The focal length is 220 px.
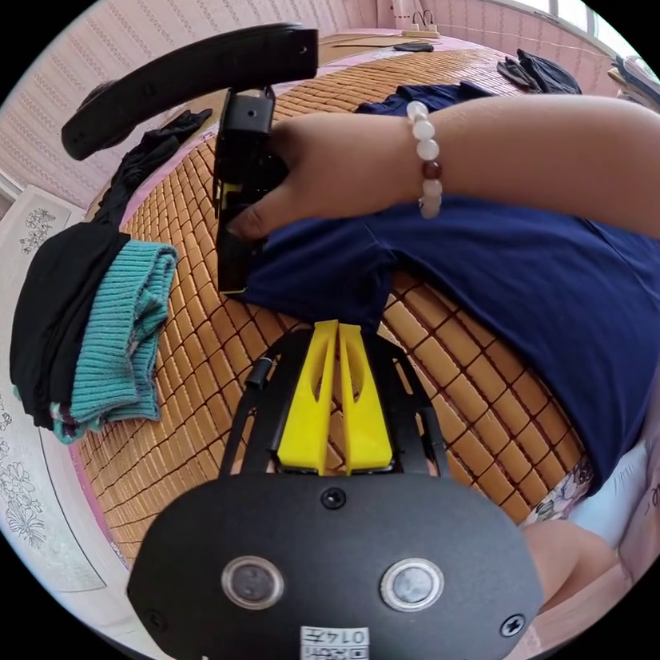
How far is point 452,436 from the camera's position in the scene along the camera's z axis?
0.152 meters

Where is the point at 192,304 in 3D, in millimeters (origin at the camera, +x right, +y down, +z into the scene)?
(-172, -31, 252)

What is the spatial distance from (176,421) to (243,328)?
0.489 ft

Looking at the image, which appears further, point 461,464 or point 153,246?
point 153,246

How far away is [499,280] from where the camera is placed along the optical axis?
16.4 centimetres

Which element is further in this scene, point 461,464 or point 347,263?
point 347,263

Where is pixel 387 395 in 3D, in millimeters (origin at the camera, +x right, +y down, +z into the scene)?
(21, 24, 80)

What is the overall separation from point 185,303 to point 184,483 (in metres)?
0.227

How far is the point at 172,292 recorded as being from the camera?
27.0 cm

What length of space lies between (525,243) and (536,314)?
7.5 centimetres

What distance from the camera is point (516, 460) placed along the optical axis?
0.432 ft

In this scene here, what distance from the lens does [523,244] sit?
0.528 ft

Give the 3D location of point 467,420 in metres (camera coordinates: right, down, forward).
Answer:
(0.110, 0.075, 0.153)

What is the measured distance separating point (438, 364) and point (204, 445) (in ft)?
0.810

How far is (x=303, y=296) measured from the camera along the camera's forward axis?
21.2cm

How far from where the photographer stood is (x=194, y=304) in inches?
9.88

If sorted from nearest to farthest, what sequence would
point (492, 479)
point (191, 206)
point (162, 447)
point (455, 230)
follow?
point (492, 479)
point (455, 230)
point (162, 447)
point (191, 206)

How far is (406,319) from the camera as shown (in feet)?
0.601

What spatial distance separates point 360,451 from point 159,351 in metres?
0.307

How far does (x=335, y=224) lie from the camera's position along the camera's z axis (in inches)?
8.57

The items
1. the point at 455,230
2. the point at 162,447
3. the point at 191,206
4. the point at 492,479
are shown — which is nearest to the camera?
the point at 492,479

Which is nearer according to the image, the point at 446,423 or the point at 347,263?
the point at 446,423

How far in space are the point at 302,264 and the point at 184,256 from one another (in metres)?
0.202
